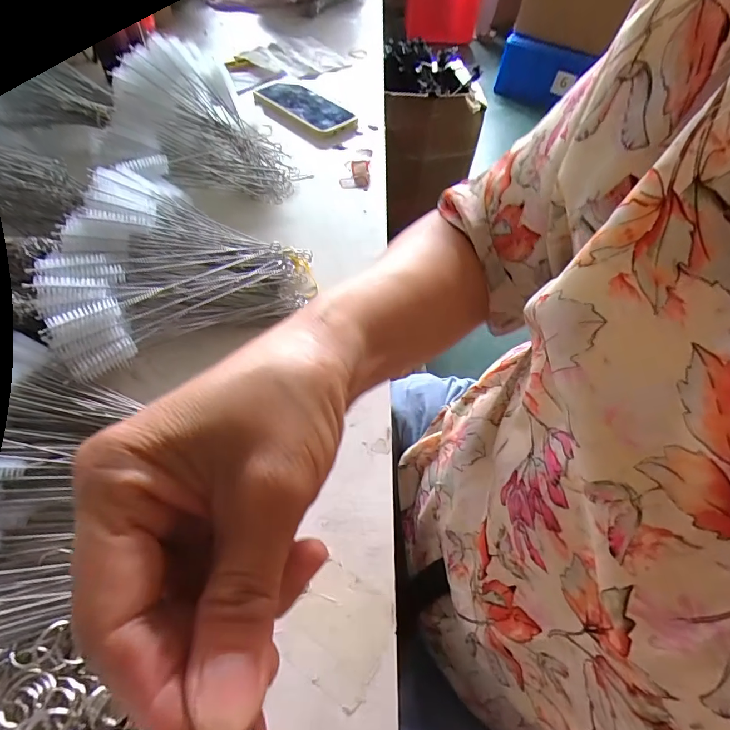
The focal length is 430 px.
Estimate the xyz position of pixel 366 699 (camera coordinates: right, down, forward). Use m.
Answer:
(0.001, 0.196, 0.251)

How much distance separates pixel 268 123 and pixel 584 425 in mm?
620

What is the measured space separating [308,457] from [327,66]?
0.811 meters

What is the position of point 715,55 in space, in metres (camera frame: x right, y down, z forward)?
(0.121, -0.106, 0.147)

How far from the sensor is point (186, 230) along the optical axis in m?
0.407

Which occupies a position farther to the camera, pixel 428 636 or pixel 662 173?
pixel 428 636

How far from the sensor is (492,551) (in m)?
0.231

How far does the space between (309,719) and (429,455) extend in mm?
204

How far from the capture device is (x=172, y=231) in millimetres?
398

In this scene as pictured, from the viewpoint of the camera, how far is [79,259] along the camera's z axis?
348 mm

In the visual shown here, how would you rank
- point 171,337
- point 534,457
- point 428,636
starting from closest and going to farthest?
point 534,457
point 428,636
point 171,337

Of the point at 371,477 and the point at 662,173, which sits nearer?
the point at 662,173

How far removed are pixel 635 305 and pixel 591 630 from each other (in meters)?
0.133

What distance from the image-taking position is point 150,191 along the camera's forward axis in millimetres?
416

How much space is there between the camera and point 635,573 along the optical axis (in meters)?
0.149

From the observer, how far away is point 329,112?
0.606 metres

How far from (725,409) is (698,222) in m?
0.062

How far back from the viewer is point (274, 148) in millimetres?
522

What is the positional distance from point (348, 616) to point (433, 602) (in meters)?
0.081

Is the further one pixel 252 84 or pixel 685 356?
pixel 252 84

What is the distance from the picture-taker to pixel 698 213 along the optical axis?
0.141 m

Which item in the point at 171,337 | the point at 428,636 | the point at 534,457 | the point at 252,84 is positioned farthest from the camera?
the point at 252,84

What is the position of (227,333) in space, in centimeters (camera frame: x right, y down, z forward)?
(-12.5, -2.9, 38.8)
